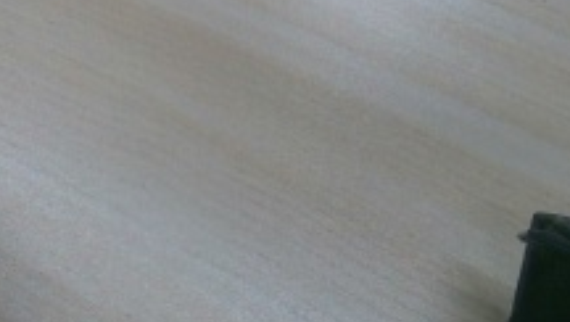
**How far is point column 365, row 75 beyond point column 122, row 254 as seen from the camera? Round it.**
3 centimeters farther.

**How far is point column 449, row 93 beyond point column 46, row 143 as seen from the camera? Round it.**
2 centimeters farther.

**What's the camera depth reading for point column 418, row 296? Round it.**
Estimated at 11 centimeters.

